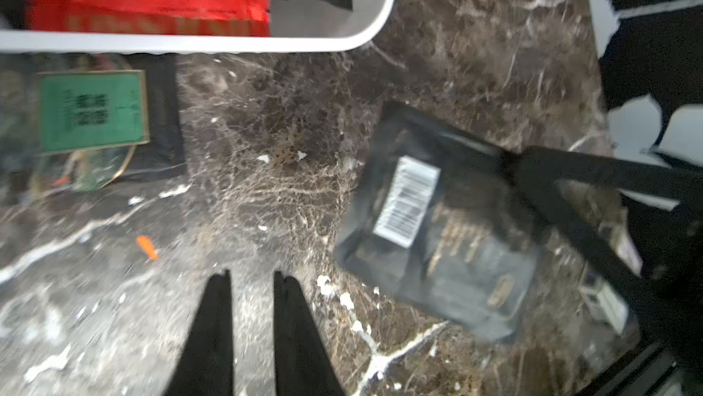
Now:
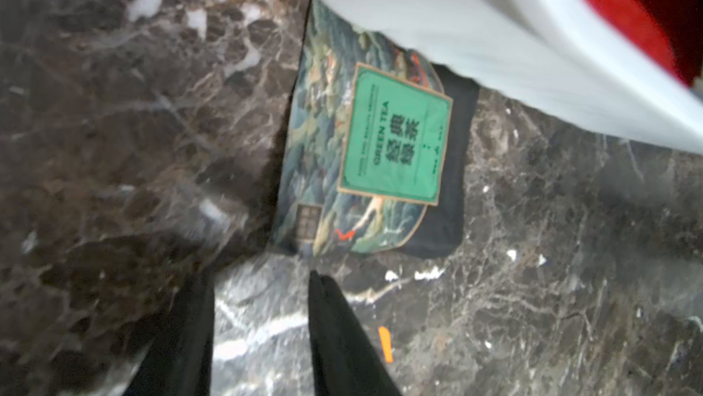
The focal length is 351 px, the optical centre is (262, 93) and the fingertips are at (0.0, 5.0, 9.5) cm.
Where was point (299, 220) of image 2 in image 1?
[13, 181]
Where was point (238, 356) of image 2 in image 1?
[4, 281]
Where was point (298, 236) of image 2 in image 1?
[15, 192]
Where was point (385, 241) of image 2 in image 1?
[101, 177]
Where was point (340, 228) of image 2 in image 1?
[49, 178]
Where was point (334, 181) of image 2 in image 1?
[34, 151]
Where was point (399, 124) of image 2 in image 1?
[86, 100]
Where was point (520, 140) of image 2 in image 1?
[240, 76]
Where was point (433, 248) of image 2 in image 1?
[156, 171]
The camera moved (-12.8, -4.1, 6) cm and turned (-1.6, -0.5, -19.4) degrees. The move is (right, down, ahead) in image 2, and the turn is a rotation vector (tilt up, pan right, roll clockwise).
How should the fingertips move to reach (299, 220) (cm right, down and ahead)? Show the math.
Same point in image 1: (13, 181)
Lens distortion: small
With the camera's turn undone = (13, 181) rotated by (1.6, 0.5, 19.4) degrees = (5, 84)
Shift in x = 5 - 299 = -294 px
Pixels from centre = 5 - 262 = -257 px
Depth = (focal length * move right - pixels from centre * move ahead) / shift = (351 * (-12.8) - (-257) * 6) / (-294) = (-4492.8 - (-1542)) / (-294) = -2950.8 / (-294) = 10.0 cm
Right of the camera: about 1.1 cm
Down from the camera: about 3.4 cm
Offset = (right, down, depth) - fingertips = (1.1, 3.4, 10.0) - (0.0, 5.0, 9.5) = (1.1, -1.6, 0.5) cm
Between the fingers? maybe
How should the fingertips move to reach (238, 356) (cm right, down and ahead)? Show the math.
Same point in image 1: (4, 281)
Lens distortion: small
With the camera's turn undone = (4, 281) rotated by (1.6, 0.5, 19.4) degrees = (-34, 174)
Shift in x = -34 - 238 = -272 px
Pixels from centre = -34 - 262 = -296 px
Depth = (focal length * move right - pixels from centre * move ahead) / shift = (351 * (-12.8) - (-296) * 6) / (-272) = (-4492.8 - (-1776)) / (-272) = -2716.8 / (-272) = 10.0 cm
Right of the camera: about -0.7 cm
Down from the camera: about 7.0 cm
Offset = (right, down, depth) - fingertips = (-0.7, 7.0, 10.0) - (0.0, 5.0, 9.5) = (-0.7, 2.0, 0.5) cm
Between the fingers? no
